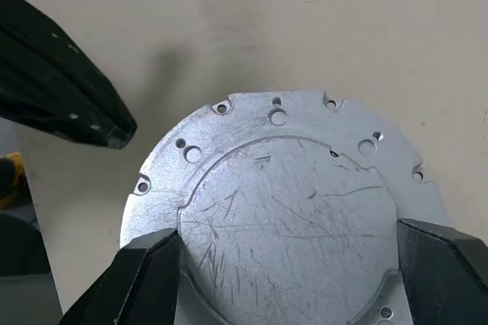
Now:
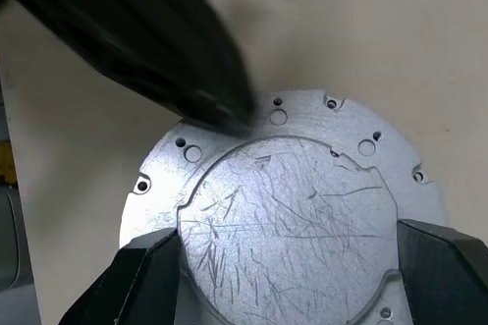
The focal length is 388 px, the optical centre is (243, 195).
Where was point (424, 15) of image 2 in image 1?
[378, 27]
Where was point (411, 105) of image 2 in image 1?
[385, 108]
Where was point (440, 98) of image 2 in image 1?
[412, 95]
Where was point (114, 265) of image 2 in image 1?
on the gripper
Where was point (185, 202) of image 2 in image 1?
moved
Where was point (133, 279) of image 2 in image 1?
on the gripper
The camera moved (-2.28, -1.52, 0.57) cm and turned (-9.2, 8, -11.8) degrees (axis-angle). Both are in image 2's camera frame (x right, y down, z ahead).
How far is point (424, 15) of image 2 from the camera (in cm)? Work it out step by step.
Match in image 1: (378, 27)
Lens distortion: small
With the camera's turn undone = (378, 27) rotated by (9.2, -8, 11.8) degrees = (367, -15)
Parallax in x = 367 - 424 = -57 px
Pixels from centre = 367 - 243 = 124 px
Depth = (focal length * move right - pixels from centre * move ahead) / parallax = (388 * (-2.28) - 124 * 0.57) / (-57) = (-884.64 - 70.68) / (-57) = -955.32 / (-57) = 16.8 cm
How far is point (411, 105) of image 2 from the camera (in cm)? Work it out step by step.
Match in image 1: (385, 108)
Lens distortion: small
With the camera's turn undone = (385, 108) rotated by (9.2, -8, 11.8) degrees = (352, 71)
Parallax in x = 352 - 411 = -59 px
Pixels from centre = 352 - 243 = 109 px
Depth = (focal length * move right - pixels from centre * move ahead) / parallax = (388 * (-2.28) - 109 * 0.57) / (-59) = (-884.64 - 62.13) / (-59) = -946.77 / (-59) = 16.0 cm
